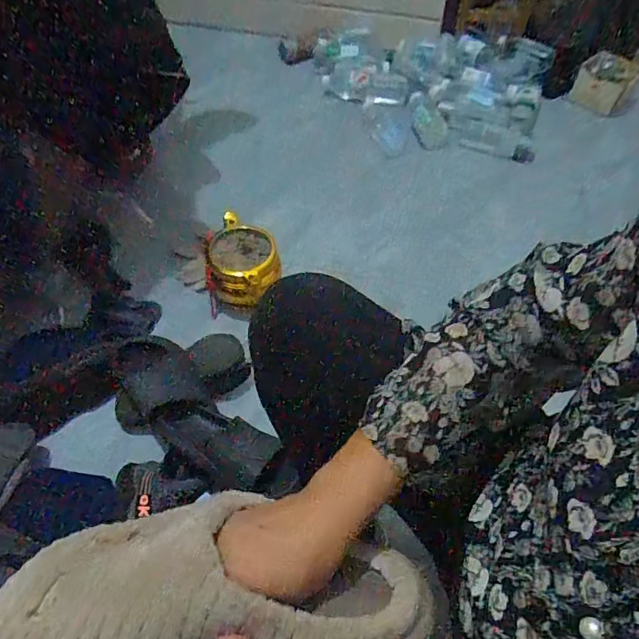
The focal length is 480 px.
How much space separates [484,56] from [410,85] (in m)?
0.260

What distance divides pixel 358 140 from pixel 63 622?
1.246 m

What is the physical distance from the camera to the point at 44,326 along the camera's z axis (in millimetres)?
775

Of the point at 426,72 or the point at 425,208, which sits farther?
the point at 426,72

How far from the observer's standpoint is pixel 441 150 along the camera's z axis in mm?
1325

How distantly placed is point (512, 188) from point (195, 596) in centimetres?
120.0

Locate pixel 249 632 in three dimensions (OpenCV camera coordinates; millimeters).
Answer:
(-39, 176, 248)

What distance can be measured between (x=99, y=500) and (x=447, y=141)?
1186 millimetres

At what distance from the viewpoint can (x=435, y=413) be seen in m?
0.327

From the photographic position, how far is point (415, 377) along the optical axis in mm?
343

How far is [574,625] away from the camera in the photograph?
218 millimetres

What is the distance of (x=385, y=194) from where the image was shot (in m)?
1.210

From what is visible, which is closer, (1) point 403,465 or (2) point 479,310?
(1) point 403,465

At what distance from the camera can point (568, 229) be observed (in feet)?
3.890

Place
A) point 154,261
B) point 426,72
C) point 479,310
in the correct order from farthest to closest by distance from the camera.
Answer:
point 426,72
point 154,261
point 479,310

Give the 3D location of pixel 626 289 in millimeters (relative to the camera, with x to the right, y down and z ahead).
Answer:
(171, -15, 272)

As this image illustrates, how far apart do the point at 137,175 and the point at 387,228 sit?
54.8 cm

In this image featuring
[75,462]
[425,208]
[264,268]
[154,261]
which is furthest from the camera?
[425,208]

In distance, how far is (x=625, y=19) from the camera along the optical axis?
1582mm

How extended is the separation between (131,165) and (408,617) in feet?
3.148

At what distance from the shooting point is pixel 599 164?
1258 mm

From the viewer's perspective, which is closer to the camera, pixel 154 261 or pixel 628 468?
pixel 628 468

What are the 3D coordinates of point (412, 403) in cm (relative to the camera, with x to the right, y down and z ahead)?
(6.5, 6.0, 33.0)
